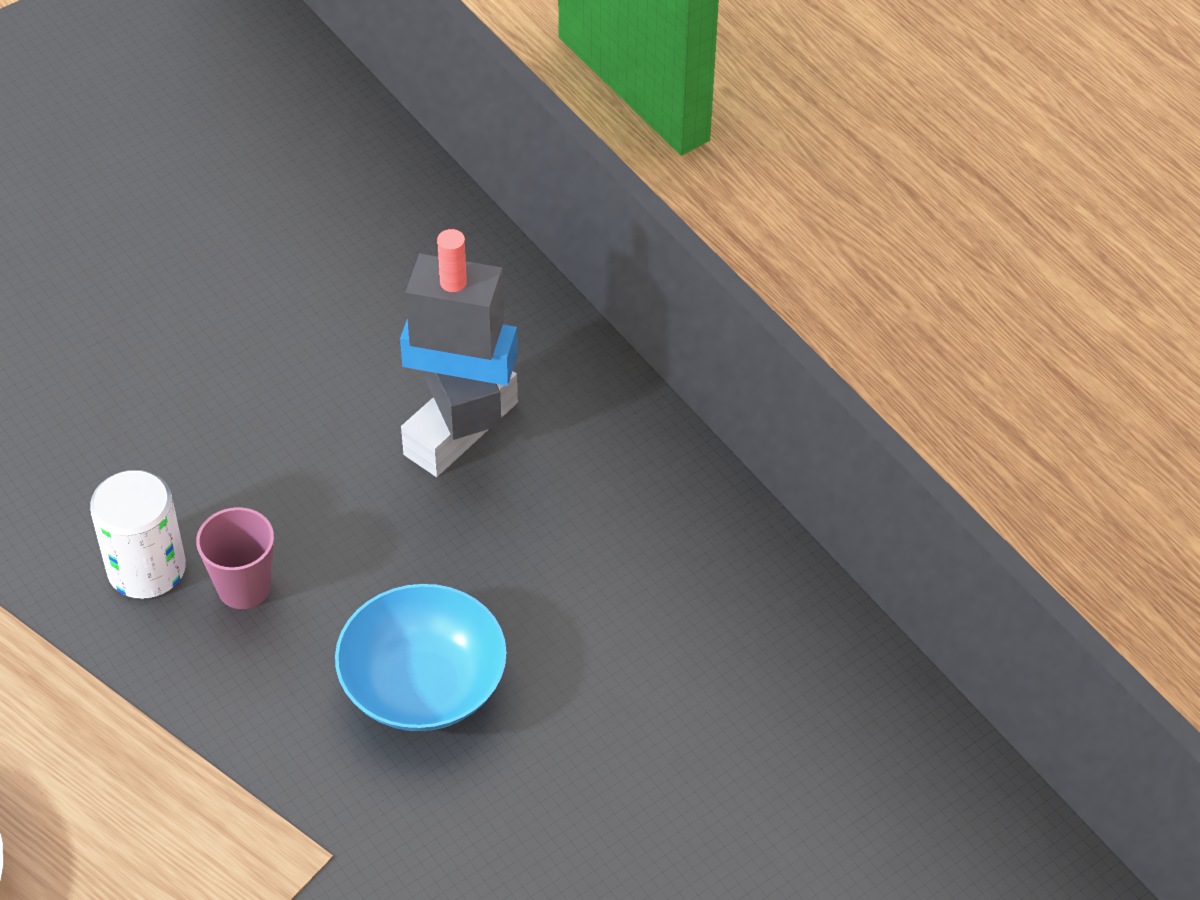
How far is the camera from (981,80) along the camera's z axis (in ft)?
13.04

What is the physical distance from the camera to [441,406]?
93.40 inches

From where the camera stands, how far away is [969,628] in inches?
85.75

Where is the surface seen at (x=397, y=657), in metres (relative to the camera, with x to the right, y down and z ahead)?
(-0.186, 0.191, 2.263)

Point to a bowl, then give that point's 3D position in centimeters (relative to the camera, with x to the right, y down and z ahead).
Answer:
[420,657], at (-16.5, 19.1, 226.4)

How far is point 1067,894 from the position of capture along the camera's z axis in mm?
2125

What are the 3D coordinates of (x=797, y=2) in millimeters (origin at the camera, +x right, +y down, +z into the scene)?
(328, -743, 4083)

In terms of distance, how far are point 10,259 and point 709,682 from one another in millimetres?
883

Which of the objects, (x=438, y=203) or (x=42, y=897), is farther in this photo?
(x=438, y=203)

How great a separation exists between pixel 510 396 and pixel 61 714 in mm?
537

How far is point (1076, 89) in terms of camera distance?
12.999 ft

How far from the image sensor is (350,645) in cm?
223.6

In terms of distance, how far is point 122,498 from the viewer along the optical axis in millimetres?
2241

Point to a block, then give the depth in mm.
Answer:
(455, 312), 2262 mm

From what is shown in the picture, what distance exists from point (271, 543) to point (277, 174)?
552 millimetres

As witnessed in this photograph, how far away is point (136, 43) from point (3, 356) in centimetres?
46.7

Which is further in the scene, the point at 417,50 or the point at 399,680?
the point at 417,50

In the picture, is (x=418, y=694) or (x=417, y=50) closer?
(x=418, y=694)

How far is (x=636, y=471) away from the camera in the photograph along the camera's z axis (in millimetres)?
2403
